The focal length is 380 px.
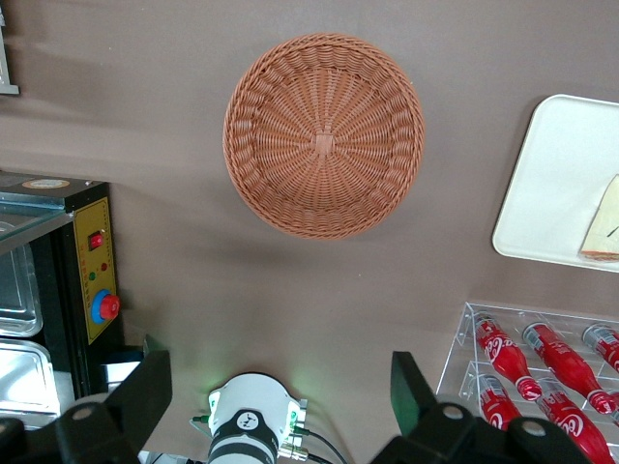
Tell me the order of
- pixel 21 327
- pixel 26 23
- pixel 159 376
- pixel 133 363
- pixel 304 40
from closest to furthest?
pixel 159 376 < pixel 304 40 < pixel 26 23 < pixel 21 327 < pixel 133 363

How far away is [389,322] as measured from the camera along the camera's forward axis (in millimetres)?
713

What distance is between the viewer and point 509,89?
568 millimetres

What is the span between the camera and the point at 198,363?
29.79 inches

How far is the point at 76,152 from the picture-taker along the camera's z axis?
24.28 inches

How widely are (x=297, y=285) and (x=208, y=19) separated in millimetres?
450

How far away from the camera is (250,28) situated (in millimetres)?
548

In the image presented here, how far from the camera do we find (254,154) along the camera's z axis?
0.594 m

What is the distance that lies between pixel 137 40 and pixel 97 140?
0.173 metres

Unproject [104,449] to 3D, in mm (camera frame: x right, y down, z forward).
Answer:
(-47, 49, 85)

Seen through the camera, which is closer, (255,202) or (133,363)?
(255,202)

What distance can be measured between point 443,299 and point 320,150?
35.5 cm

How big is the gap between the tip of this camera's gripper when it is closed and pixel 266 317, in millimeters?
566

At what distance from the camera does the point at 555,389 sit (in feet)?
2.038

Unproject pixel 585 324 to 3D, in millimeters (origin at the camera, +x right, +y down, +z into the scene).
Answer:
(515, 164, 702)

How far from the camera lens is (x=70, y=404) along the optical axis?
63.6 cm

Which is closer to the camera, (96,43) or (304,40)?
(304,40)

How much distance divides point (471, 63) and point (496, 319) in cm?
45.0

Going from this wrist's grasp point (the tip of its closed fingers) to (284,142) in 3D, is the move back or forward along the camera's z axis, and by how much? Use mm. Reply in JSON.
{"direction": "forward", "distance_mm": 428}

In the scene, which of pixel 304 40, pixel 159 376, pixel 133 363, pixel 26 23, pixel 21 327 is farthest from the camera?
pixel 133 363

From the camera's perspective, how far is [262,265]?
0.679 metres

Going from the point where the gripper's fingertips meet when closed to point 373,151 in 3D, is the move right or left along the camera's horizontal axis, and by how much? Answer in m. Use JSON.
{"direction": "right", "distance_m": 0.109}

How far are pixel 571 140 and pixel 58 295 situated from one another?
2.699ft

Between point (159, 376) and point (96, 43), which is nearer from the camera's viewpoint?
point (159, 376)

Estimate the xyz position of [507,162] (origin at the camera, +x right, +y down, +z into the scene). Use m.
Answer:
(0.316, -0.121, 0.605)

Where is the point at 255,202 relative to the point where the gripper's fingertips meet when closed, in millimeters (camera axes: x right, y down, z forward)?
(-75, -106, 420)

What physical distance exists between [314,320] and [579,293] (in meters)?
0.489
